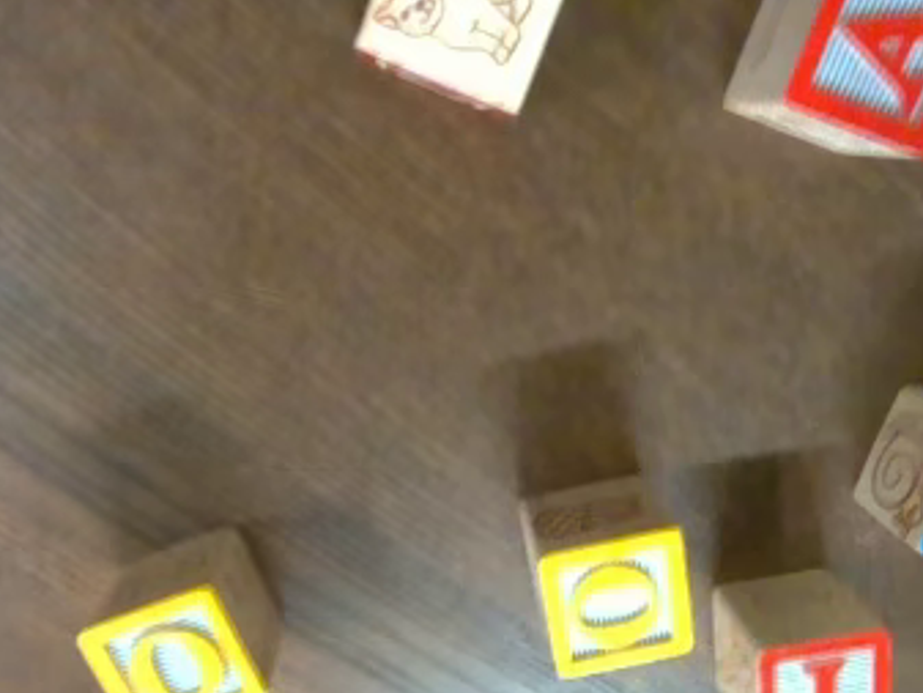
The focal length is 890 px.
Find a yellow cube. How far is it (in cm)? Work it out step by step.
Location: (182, 653)
Opposite edges: (100, 683), (271, 598)
Apparent size = √((271 − 100)² + (683 − 598)²) = 191 px
Physical size ≈ 4.1 cm
Distance from the camera = focal length × physical size / apparent size = 890 × 4.1 / 191 = 19.1 cm
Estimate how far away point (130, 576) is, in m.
0.200
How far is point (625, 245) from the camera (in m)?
0.197
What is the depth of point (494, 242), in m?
0.195
